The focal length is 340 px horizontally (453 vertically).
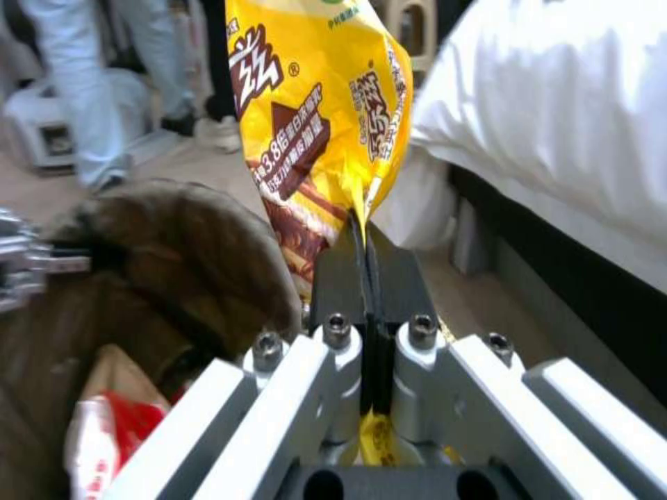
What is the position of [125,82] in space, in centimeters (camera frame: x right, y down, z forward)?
(-95.0, -58.1, 151.9)

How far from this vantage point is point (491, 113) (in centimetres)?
58.4

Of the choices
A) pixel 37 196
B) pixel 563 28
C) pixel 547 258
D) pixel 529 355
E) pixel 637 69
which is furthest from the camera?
pixel 37 196

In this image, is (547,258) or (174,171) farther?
(174,171)

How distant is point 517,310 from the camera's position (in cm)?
80.6

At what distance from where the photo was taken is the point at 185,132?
1684mm

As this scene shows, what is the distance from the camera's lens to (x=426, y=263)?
946mm

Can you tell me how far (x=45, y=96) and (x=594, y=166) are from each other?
1.851 metres

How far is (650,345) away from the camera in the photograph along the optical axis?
0.448m

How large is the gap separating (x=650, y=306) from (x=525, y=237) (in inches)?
8.56

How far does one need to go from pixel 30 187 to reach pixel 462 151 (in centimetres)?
167.3

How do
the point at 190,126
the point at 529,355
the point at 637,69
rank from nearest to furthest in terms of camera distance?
the point at 637,69, the point at 529,355, the point at 190,126

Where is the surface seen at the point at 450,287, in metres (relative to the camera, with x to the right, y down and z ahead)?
(0.295, 0.064, 0.873)

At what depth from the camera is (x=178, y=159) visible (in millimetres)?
1524

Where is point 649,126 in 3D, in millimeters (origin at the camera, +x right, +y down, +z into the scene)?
(325, -99, 350)

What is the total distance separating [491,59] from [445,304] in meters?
0.426

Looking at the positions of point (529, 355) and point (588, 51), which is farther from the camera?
point (529, 355)

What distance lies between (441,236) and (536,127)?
1.503 ft

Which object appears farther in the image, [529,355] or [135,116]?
[135,116]

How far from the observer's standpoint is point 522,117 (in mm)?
516

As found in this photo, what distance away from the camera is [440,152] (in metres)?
0.731

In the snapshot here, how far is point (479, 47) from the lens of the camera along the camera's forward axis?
2.013ft

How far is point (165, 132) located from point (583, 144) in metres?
1.689
